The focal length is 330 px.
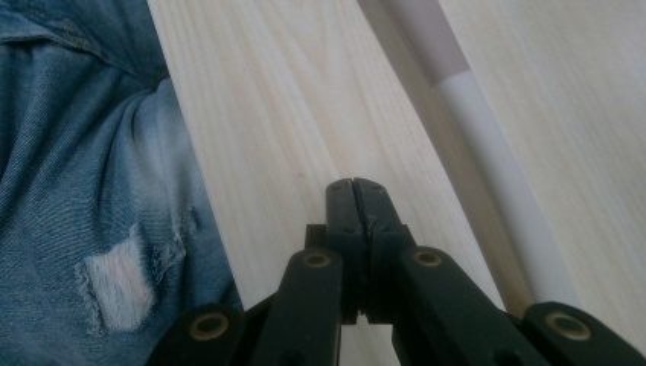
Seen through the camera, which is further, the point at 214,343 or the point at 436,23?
the point at 436,23

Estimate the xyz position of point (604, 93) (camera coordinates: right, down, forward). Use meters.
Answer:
(0.115, -0.036, 0.134)

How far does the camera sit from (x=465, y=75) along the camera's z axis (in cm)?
14.1

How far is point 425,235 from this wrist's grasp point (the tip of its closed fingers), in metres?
0.038

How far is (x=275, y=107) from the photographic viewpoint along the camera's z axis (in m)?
0.148

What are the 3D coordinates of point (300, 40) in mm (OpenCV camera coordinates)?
(-10, -64, 149)

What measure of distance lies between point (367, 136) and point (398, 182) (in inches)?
0.92

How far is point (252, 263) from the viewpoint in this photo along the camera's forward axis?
0.131m

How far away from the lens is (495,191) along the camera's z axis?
0.137 metres

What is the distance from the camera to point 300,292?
0.061 metres

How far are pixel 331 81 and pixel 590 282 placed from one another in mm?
128

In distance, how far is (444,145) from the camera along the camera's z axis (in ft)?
0.460

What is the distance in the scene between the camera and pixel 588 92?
0.135 meters

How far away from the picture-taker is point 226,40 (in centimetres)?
15.4

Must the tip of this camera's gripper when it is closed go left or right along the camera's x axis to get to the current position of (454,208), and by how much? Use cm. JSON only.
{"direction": "right", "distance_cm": 4.6}

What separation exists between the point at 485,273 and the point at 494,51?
9.3 centimetres

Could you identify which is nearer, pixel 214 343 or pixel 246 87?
pixel 214 343

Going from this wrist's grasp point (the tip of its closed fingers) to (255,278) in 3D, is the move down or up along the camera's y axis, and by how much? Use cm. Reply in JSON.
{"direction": "down", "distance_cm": 3.1}

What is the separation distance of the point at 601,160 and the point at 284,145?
0.425 ft

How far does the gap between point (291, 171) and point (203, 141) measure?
0.044 meters

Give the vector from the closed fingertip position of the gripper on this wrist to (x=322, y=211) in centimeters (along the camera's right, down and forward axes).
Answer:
(-0.9, 0.5, 1.9)

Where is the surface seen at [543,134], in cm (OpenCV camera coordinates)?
(9.1, -2.0, 13.5)

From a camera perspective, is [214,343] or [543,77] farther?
[543,77]

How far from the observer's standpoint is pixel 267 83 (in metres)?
0.150

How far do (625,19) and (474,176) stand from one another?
0.088 m
